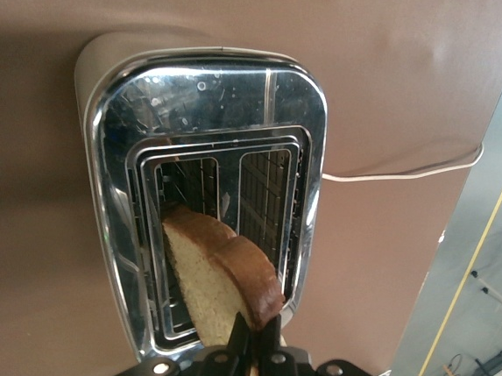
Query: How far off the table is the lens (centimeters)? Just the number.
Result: 36.9
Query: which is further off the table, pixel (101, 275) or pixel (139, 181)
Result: pixel (139, 181)
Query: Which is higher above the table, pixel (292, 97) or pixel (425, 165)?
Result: pixel (292, 97)
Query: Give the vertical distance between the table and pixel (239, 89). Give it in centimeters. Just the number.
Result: 18.3
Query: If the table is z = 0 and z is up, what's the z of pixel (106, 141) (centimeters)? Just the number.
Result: 18.1
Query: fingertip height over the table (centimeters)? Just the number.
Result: 27.0
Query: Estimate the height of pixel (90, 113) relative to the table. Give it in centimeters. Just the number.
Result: 17.5
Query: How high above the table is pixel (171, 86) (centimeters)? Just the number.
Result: 18.2
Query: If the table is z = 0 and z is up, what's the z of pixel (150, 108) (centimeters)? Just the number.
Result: 18.2
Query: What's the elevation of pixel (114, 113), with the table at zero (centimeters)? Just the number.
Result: 18.1
